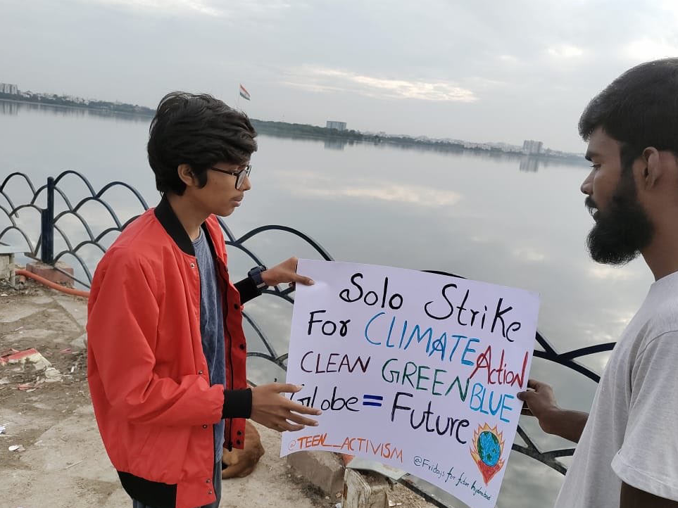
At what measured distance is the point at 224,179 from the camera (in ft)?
5.27

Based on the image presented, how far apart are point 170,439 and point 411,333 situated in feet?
3.10

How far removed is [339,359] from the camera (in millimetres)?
2089

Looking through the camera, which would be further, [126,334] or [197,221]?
[197,221]

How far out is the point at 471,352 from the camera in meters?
1.94

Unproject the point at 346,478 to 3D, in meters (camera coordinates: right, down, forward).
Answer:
(0.03, 1.10, 2.58)

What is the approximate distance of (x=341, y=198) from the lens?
3859 centimetres

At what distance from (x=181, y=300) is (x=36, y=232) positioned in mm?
12091

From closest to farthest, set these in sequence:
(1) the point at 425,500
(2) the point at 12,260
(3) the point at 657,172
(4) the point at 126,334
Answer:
(3) the point at 657,172, (4) the point at 126,334, (1) the point at 425,500, (2) the point at 12,260

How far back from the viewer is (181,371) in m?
1.53

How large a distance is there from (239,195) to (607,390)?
1.15m

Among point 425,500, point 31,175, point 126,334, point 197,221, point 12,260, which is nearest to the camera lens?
point 126,334

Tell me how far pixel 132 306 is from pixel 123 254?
0.46 ft

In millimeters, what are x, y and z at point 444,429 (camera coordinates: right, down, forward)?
(405, 675, 2029)

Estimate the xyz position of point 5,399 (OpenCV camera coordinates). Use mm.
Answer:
(-2315, 1011, 3655)

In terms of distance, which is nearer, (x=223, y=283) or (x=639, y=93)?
(x=639, y=93)

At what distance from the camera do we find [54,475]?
2908 mm

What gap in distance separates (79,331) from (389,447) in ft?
11.9

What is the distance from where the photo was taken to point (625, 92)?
1.07 meters

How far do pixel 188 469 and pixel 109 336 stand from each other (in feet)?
1.62

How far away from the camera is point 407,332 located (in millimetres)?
2041

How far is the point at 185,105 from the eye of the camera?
61.1 inches
